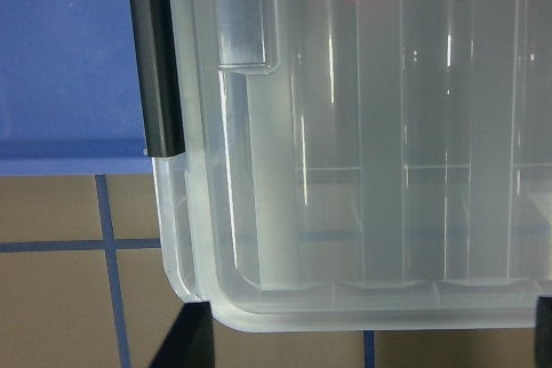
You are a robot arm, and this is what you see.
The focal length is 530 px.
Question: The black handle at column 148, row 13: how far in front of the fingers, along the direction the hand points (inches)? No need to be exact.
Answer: Approximately 4 in.

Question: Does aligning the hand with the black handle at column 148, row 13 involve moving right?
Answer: Nope

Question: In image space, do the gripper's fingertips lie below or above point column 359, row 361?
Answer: Above.

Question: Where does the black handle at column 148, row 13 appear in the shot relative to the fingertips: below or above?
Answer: Above.

